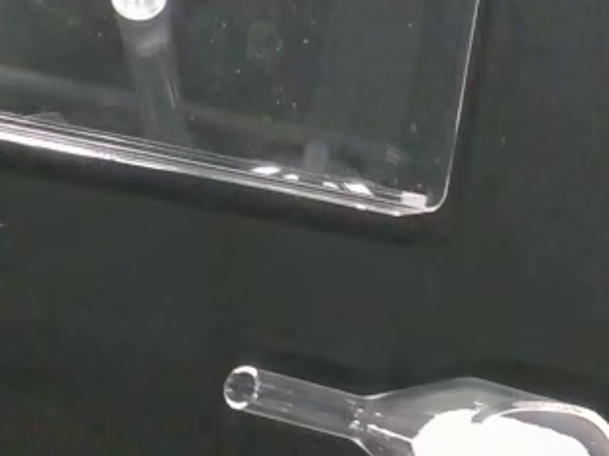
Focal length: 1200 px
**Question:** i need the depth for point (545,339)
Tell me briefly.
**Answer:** Roughly 33.6 centimetres.

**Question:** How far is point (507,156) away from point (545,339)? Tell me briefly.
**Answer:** Around 5.5 centimetres.

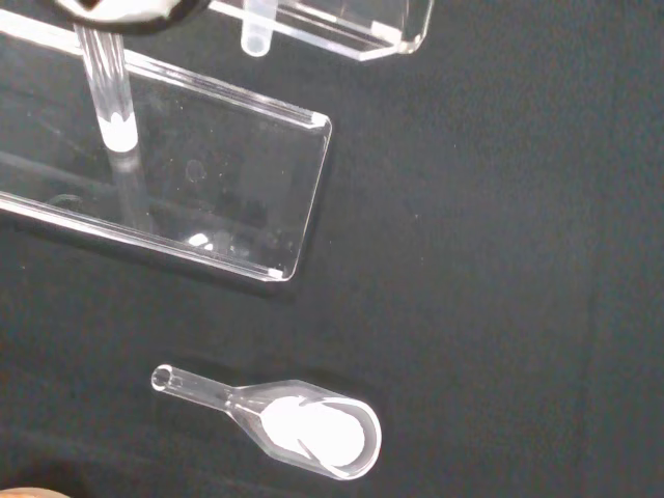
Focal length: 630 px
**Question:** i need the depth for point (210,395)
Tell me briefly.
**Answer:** Roughly 29.0 centimetres.

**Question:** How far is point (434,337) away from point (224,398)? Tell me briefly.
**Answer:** Around 11.1 centimetres.

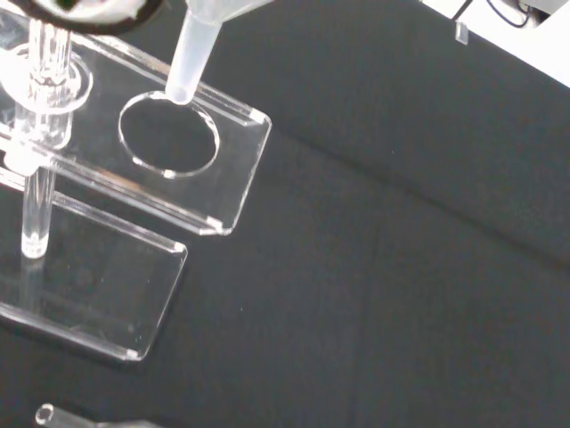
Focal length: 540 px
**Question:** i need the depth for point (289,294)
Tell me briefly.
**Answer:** Roughly 45.6 centimetres.

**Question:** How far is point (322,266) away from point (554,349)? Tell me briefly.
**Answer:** Around 26.5 centimetres.

